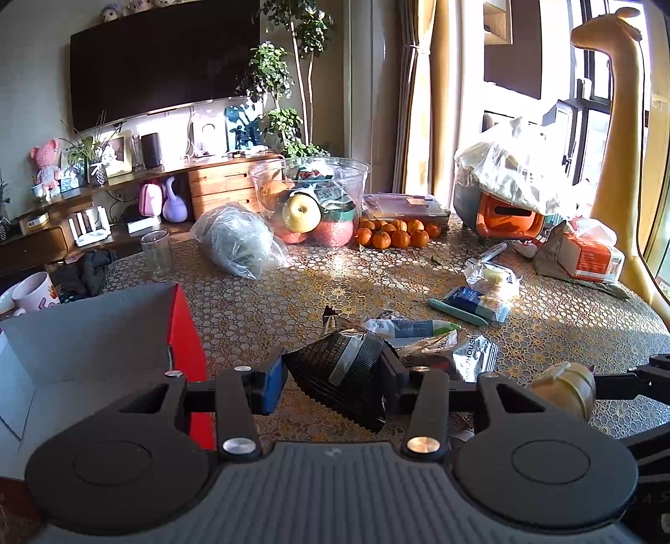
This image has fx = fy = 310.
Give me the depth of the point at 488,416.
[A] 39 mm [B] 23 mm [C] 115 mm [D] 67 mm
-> D
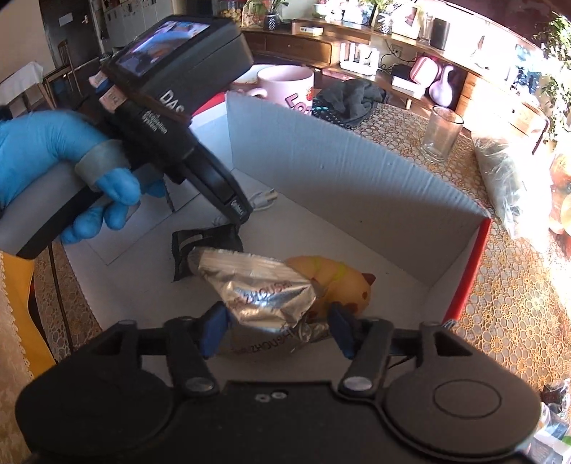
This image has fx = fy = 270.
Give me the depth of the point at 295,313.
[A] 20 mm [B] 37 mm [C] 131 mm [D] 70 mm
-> C
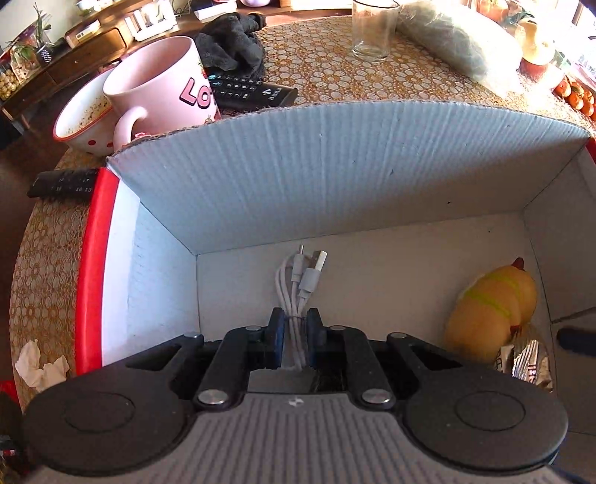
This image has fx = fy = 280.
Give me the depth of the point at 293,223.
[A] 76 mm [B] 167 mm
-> B
